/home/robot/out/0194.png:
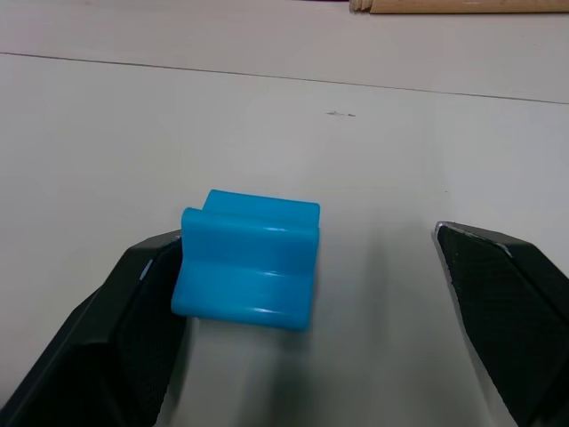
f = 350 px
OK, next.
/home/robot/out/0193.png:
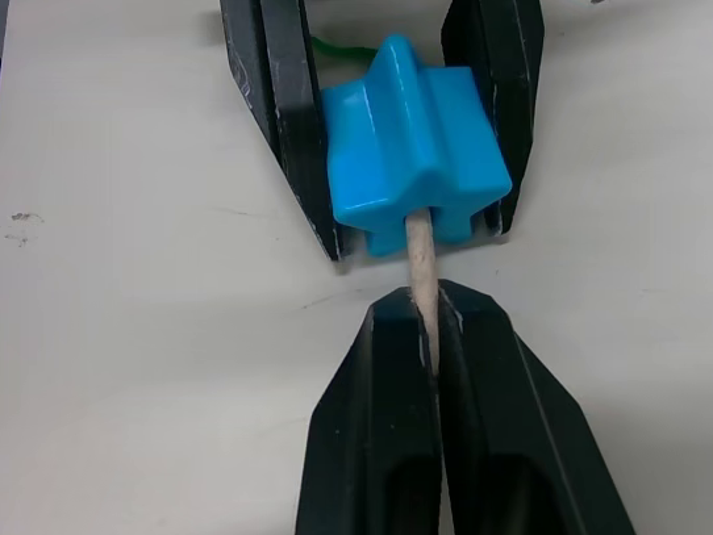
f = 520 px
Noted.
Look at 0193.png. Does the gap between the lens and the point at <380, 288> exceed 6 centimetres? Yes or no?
Yes
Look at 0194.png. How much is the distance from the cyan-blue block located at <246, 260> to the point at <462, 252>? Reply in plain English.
The distance is about 5.3 centimetres.
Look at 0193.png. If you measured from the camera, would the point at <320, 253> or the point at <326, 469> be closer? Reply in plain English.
The closer one is the point at <326, 469>.
